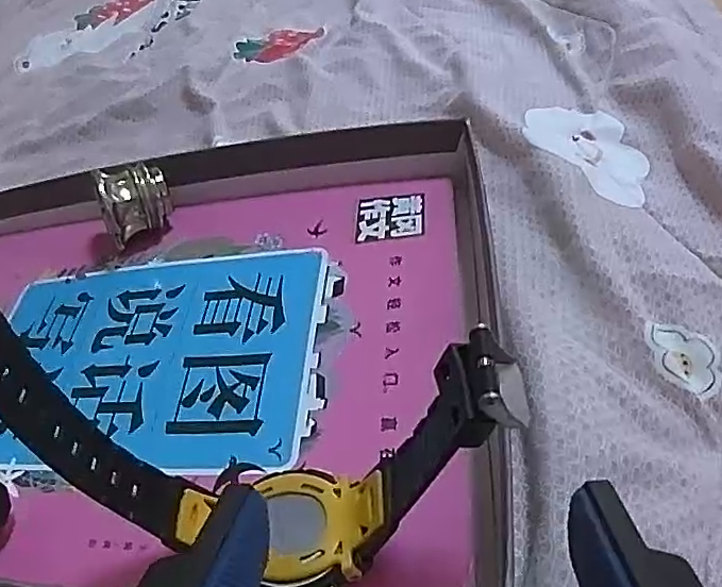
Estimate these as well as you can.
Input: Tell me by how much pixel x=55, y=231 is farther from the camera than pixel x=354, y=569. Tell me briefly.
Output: About 7.3 inches further away.
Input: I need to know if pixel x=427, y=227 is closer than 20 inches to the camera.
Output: Yes
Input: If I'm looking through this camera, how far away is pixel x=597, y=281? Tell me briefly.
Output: Close to 9.9 inches.
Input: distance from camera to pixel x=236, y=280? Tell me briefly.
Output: 11.4 inches.
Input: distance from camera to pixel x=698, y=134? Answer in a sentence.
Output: That's 11.9 inches.
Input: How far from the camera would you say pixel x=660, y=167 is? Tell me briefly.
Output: Maybe 12.6 inches.
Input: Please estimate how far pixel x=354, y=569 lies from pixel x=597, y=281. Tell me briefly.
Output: Roughly 5.9 inches.
